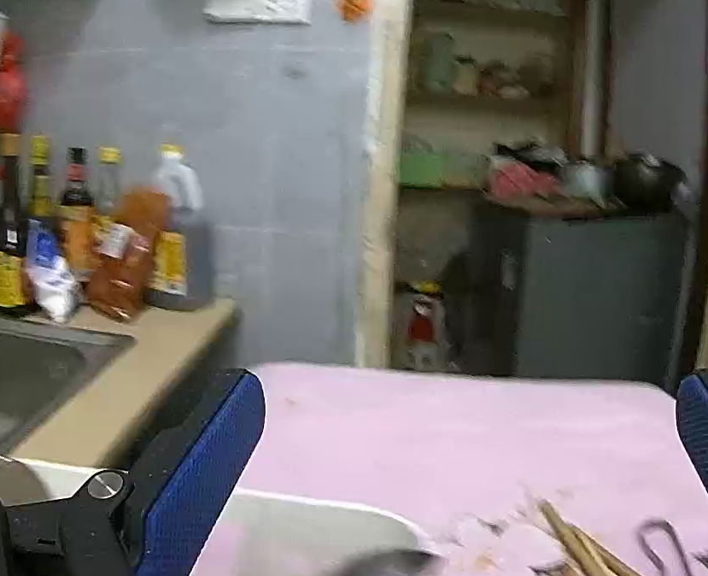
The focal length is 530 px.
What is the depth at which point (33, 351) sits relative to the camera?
63.3 centimetres

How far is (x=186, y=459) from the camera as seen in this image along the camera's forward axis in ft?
0.289

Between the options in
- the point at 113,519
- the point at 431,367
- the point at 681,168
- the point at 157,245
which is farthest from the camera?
the point at 431,367

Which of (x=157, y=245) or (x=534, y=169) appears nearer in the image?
(x=157, y=245)

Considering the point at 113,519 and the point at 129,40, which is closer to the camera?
the point at 113,519

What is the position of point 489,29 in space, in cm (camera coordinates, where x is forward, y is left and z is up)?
(197.6, -54.5, 109.3)

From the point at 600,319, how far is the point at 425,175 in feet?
3.147

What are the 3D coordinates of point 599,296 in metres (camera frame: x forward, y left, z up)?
(1.238, -0.623, -0.030)

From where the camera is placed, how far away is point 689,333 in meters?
0.996

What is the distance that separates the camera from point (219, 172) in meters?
0.839

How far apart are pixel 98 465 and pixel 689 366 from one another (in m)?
1.122

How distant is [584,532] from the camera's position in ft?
1.050

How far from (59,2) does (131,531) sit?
1.046 m

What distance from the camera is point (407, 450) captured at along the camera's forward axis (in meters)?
0.437

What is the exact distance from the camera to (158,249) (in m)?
0.768

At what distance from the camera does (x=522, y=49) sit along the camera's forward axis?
198.5 centimetres

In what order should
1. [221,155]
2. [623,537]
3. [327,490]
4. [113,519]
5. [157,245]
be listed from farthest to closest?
[221,155] > [157,245] > [327,490] > [623,537] > [113,519]

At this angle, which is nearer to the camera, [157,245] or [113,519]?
[113,519]

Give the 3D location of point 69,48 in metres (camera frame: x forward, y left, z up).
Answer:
(0.796, 0.551, 0.408)

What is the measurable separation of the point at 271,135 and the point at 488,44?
5.134ft

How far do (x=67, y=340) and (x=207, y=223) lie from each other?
29.3 centimetres

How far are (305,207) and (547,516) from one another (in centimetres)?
62.9

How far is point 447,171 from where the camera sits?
2038mm
